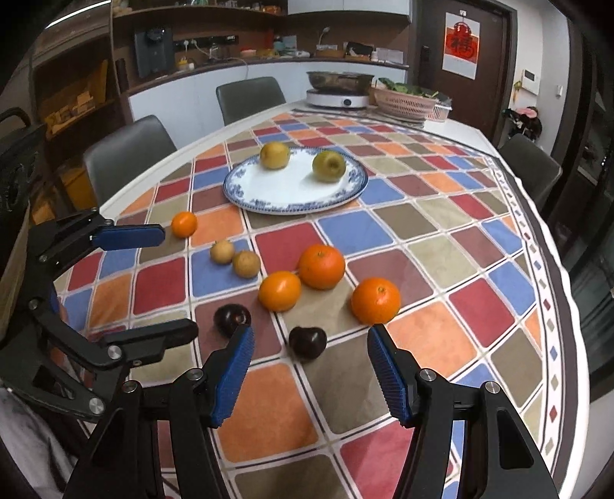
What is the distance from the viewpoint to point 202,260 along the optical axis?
0.800ft

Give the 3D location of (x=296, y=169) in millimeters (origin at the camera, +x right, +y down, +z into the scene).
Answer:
(-17, -134, 380)

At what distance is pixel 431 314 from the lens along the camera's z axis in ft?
0.621

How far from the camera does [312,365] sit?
163mm

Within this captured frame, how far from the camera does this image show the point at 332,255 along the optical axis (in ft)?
0.654

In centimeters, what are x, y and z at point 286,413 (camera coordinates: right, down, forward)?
(-1.5, 11.4, 13.7)

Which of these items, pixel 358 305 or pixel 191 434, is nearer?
pixel 191 434

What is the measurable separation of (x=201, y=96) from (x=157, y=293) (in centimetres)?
122.9

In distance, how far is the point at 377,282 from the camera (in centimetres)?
17.8

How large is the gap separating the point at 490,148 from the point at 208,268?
942mm

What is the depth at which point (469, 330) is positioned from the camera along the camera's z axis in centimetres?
17.3

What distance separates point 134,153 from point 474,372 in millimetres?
1077

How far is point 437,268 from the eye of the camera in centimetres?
22.8

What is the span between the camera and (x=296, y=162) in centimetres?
40.0

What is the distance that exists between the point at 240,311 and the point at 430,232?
0.778ft

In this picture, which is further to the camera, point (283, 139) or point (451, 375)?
point (283, 139)

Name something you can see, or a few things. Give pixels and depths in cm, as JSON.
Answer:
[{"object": "steel pan", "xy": [340, 81], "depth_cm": 67.4}, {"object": "blue-rimmed white plate", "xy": [268, 203], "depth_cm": 29.6}]

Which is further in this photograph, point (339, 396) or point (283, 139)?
point (283, 139)
